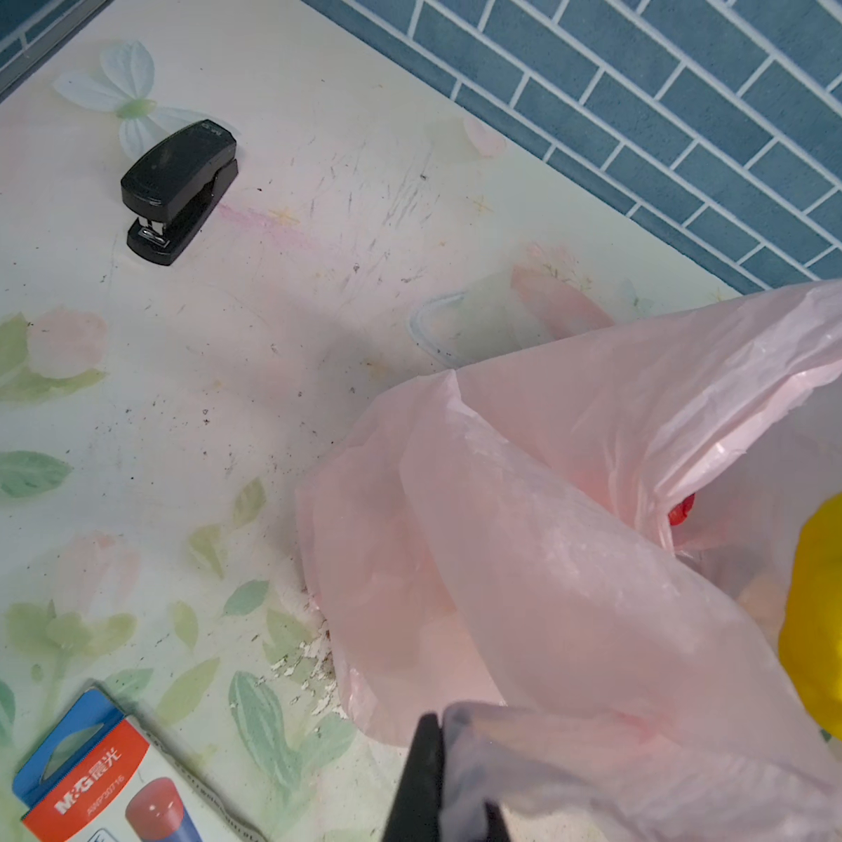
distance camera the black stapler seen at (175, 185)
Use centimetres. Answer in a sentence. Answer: The distance between the lens and the black stapler seen at (175, 185) is 30.0 cm.
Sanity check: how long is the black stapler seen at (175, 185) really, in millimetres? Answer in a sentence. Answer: The true length of the black stapler seen at (175, 185), not its pixel size, is 104 mm.
